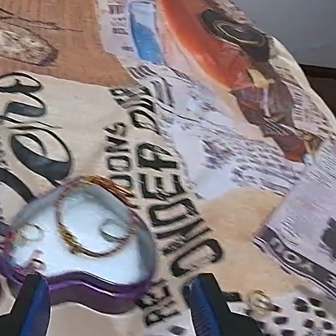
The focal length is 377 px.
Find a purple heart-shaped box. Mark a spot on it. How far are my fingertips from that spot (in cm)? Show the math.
Where the fingertips would meet: pixel (120, 287), depth ~ 13.1 cm
Purple heart-shaped box: pixel (84, 242), depth ~ 25.3 cm
Forward = object depth - fingertip depth = 25.3 - 13.1 = 12.2 cm
Right of the fingertips ~ -2.5 cm
Down from the fingertips ~ 0.1 cm
Total distance = sqrt(forward**2 + right**2 + down**2) = sqrt(12.2**2 + (-2.5)**2 + 0.1**2) = 12.5 cm
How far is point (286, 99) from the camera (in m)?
0.59
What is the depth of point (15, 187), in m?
0.29
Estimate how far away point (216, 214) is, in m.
0.30
